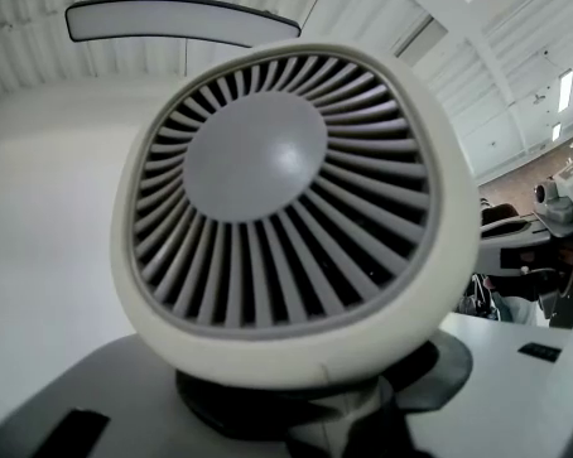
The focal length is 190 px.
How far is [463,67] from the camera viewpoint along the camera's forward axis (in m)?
0.886

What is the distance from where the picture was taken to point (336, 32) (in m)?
0.915

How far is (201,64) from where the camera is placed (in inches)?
42.27

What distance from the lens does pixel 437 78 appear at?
109.4 centimetres

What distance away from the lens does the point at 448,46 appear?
756 mm

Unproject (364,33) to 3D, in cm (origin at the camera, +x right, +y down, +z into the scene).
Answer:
(50.4, -145.9, 90.1)

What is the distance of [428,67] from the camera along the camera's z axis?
101.1 centimetres

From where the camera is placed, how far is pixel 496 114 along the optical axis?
1.285 metres

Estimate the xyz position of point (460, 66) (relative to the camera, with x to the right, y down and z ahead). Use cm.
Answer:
(152.2, -148.4, 89.1)

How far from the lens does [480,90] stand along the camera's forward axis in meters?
1.051

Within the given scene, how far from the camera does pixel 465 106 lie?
4.367ft
